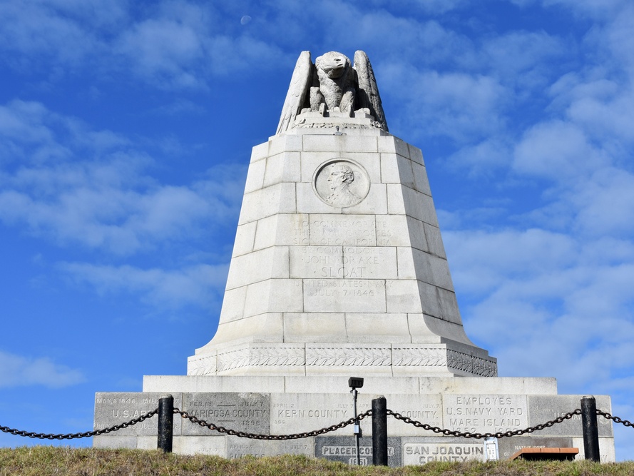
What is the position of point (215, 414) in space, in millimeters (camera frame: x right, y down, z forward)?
(-1452, 2518, 16100)

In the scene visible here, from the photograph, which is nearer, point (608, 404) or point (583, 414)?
point (583, 414)

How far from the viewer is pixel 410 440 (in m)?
15.9

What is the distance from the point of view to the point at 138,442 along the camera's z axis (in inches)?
630

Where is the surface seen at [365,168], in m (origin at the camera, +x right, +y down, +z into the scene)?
(0.83, -1.18, 19.30)

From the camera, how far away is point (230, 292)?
19085mm

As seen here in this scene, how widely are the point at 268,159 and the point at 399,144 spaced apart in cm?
232

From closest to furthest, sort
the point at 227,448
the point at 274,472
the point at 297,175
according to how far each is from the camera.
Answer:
the point at 274,472 → the point at 227,448 → the point at 297,175

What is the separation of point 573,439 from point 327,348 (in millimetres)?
3862

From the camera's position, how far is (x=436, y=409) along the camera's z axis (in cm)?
1626

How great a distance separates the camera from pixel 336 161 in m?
19.4

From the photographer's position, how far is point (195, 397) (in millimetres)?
16198

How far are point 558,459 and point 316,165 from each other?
23.5ft

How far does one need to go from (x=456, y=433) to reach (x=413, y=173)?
7000 mm

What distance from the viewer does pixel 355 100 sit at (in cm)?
2076

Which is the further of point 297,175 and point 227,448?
point 297,175

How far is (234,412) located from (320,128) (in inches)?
234

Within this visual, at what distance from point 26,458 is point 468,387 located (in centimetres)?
658

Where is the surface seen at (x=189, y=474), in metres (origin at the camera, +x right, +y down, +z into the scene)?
(-1.47, 2.72, 13.03)

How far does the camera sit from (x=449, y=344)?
17.5m

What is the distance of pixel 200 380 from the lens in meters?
16.6

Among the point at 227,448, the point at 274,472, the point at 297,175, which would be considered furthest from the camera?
the point at 297,175

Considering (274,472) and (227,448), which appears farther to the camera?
(227,448)
